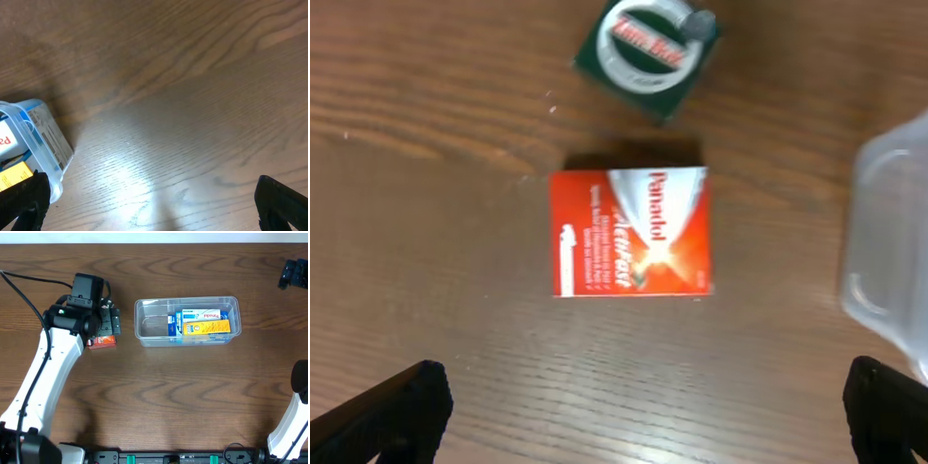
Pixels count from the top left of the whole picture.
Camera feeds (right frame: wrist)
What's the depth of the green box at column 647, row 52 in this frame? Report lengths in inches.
9 inches
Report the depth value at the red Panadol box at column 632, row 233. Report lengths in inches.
9 inches
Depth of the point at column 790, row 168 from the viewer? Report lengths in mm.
250 millimetres
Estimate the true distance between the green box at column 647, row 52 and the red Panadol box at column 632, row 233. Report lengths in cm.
10 centimetres
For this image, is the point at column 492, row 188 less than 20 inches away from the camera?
Yes
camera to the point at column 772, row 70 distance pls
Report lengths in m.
0.25 metres
